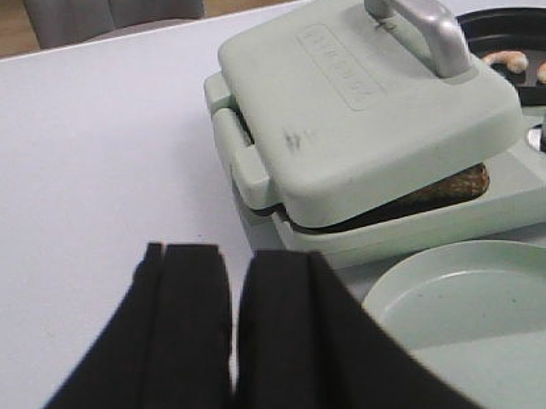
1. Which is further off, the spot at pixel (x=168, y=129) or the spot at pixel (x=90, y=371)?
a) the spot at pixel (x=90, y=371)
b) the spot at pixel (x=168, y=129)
b) the spot at pixel (x=168, y=129)
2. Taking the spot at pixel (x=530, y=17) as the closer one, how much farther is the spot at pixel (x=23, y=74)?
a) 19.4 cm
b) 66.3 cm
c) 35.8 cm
a) 19.4 cm
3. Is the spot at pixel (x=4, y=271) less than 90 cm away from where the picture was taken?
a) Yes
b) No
a) Yes
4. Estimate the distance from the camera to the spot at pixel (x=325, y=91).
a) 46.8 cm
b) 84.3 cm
a) 46.8 cm
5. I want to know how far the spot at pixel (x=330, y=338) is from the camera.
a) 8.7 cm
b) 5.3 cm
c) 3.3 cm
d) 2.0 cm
a) 8.7 cm
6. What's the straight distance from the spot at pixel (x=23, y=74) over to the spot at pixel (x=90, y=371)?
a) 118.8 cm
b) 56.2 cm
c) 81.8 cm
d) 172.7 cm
c) 81.8 cm
